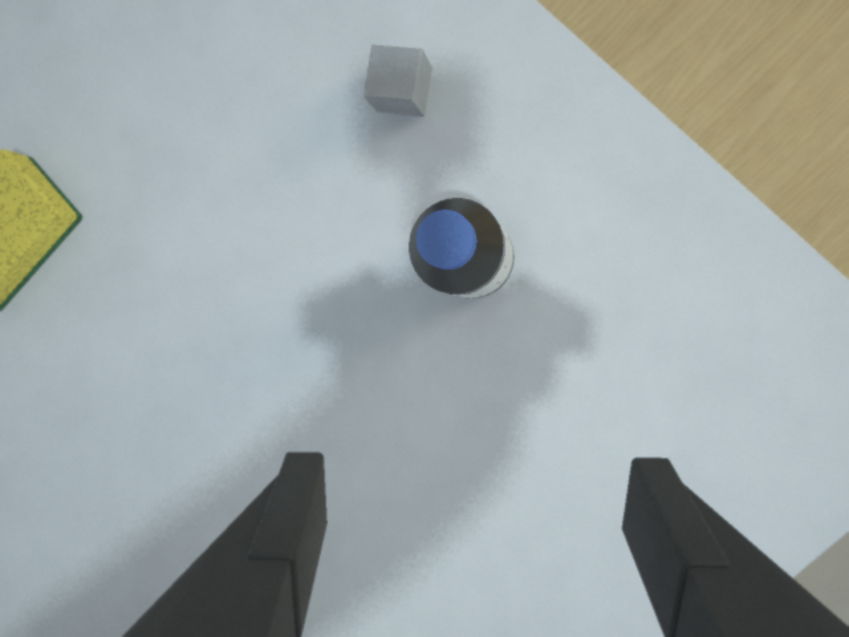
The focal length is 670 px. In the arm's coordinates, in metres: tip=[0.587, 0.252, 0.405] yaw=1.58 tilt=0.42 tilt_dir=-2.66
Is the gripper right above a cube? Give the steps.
Cube: pixel (398, 80)
Where the gripper would land: (538, 372)
Gap right in the image ≈ -0.089 m
Gap up in the image ≈ 0.188 m
Image right, in the arm's axes = (cos(yaw), sin(yaw)) = (cos(1.58), sin(1.58)) = (-0.009, 1.000)
Image up, in the arm's axes = (-sin(yaw), cos(yaw)) = (-1.000, -0.009)
Move = gap right × image right + gap up × image up = -0.089 × (-0.009, 1.000) + 0.188 × (-1.000, -0.009) = (-0.187, -0.091) m
Target = tip + move = (0.587, 0.252) + (-0.187, -0.091) = (0.400, 0.161) m
Distance to move = √((-0.187)² + (-0.091)²) = 0.208 m
Lined up (within 0.02 m)? 0.208 ≥ 0.02, so no
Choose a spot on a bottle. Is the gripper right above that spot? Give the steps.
Bottle: pixel (460, 248)
Where the gripper would land: (538, 372)
Gap right in the image ≈ -0.035 m
Gap up in the image ≈ 0.071 m
Image right, in the arm's axes = (cos(yaw), sin(yaw)) = (cos(1.58), sin(1.58)) = (-0.009, 1.000)
Image up, in the arm's axes = (-sin(yaw), cos(yaw)) = (-1.000, -0.009)
Move = gap right × image right + gap up × image up = -0.035 × (-0.009, 1.000) + 0.071 × (-1.000, -0.009) = (-0.071, -0.036) m
Target = tip + move = (0.587, 0.252) + (-0.071, -0.036) = (0.516, 0.216) m
Distance to move = √((-0.071)² + (-0.036)²) = 0.080 m
Lined up (within 0.02 m)? 0.080 ≥ 0.02, so no
